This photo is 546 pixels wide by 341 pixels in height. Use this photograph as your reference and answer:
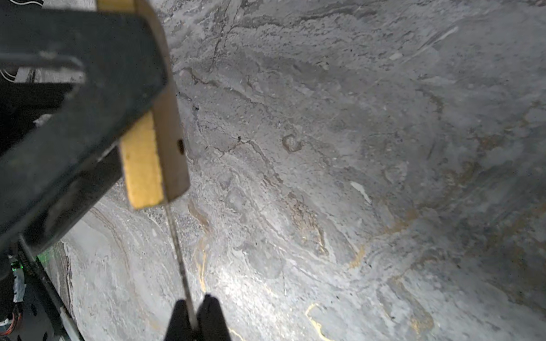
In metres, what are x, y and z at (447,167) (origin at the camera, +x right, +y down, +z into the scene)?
(0.087, -0.003, 0.187)

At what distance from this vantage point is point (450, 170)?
18.6cm

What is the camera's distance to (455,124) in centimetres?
18.8

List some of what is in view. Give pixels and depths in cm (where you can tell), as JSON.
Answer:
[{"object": "thin key", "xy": [179, 251]}, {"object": "padlock", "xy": [154, 144], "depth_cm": 5.7}]

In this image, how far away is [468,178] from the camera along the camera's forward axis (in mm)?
183

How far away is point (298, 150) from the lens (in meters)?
0.22

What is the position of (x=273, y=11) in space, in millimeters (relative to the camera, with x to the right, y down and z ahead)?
(-1, -116, 233)

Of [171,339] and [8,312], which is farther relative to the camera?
[8,312]

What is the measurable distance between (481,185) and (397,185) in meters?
0.03

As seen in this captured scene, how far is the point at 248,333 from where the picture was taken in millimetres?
214

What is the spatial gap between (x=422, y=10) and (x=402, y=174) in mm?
92

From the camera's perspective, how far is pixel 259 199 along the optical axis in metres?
0.22

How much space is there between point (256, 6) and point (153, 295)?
0.789 ft

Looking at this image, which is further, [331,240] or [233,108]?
[233,108]

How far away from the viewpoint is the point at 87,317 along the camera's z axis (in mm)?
272

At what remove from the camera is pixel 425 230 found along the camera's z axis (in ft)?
0.61

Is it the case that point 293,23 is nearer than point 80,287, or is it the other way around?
point 293,23

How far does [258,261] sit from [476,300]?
11.1 cm
